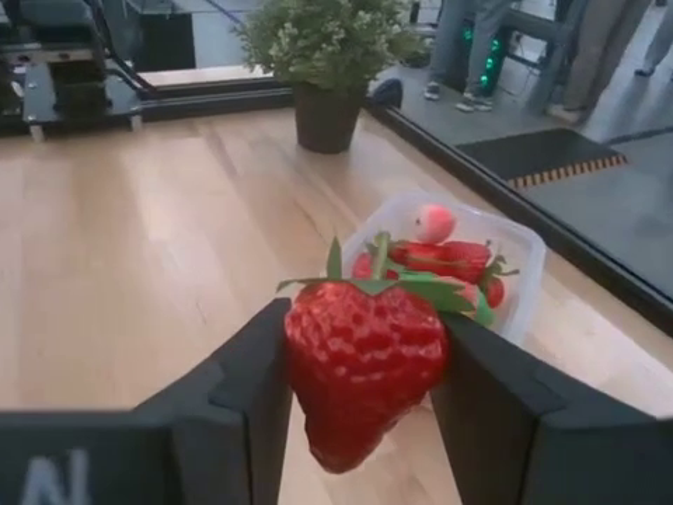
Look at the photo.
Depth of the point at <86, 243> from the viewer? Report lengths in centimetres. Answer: ~37 centimetres
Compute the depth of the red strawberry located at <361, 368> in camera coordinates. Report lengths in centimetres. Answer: ~8 centimetres
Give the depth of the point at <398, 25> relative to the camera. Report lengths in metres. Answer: ~0.43 metres
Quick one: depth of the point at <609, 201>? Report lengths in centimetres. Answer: ~230 centimetres
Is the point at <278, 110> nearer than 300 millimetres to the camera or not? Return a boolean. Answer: False
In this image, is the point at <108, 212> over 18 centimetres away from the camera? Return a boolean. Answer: True
